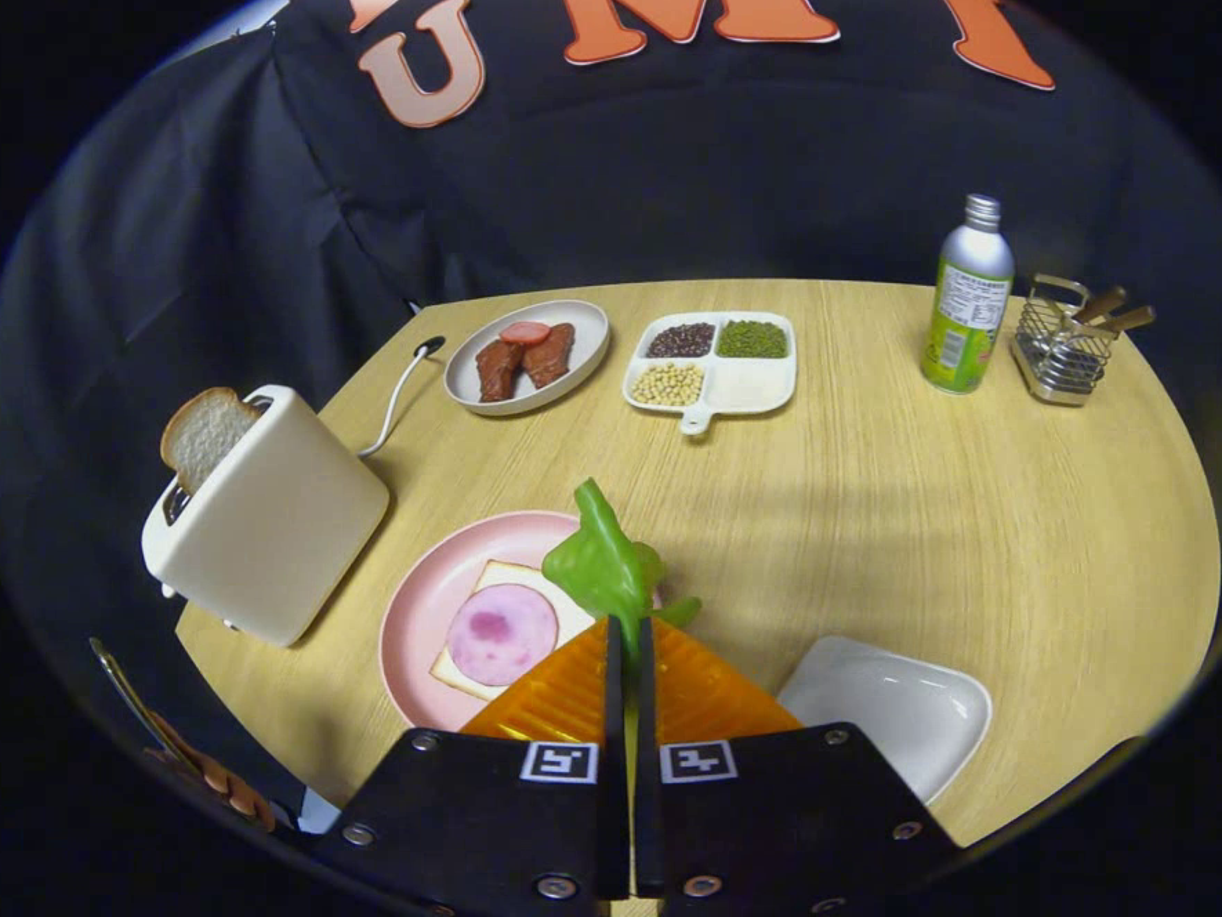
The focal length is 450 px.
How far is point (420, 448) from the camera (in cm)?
45.9
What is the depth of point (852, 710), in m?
0.179
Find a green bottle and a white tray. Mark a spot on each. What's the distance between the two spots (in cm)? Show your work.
Green bottle: at (972, 290), depth ~ 23.9 cm
White tray: at (746, 387), depth ~ 38.3 cm
Difference across the image ~ 15.9 cm
Depth difference = 38.3 - 23.9 = 14.4 cm
Total distance = sqrt(difference across the image**2 + depth difference**2) = sqrt(15.9**2 + 14.4**2) = 21.5 cm
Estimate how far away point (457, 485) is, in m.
0.402
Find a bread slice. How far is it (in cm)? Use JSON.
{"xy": [500, 573], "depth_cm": 28.5}
